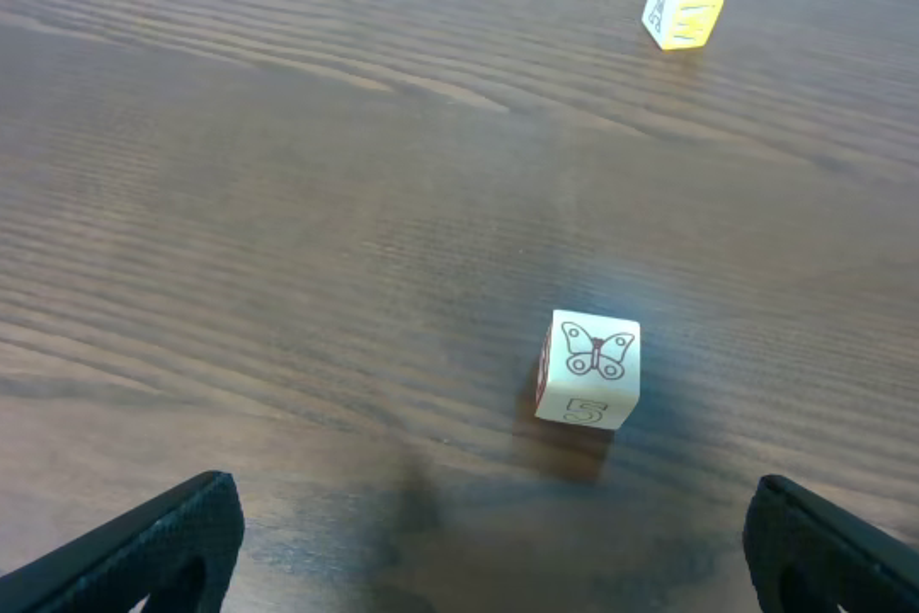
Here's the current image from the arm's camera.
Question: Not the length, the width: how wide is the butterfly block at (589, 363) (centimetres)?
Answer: 3.1 centimetres

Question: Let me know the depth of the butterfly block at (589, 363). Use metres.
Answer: 0.178 metres

